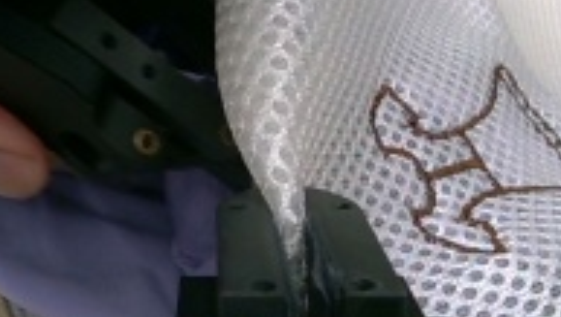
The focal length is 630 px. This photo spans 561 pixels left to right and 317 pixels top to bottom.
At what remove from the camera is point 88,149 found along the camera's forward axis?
5.30 inches

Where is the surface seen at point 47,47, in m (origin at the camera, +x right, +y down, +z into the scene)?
(-0.042, -0.020, 0.112)

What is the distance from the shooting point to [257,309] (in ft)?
0.239

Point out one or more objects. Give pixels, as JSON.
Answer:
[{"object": "brown stitched emblem", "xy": [469, 158]}]

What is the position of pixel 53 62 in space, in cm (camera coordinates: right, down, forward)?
(-4.1, -1.7, 11.2)

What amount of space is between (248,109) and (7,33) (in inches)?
1.70

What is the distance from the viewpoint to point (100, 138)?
0.419ft

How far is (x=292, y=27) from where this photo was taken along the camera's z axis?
116 millimetres

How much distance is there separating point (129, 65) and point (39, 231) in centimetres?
7.5

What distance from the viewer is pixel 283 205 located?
3.83 inches

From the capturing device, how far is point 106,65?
0.121 m

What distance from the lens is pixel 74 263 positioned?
0.178 m

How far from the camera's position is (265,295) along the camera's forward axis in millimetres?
73
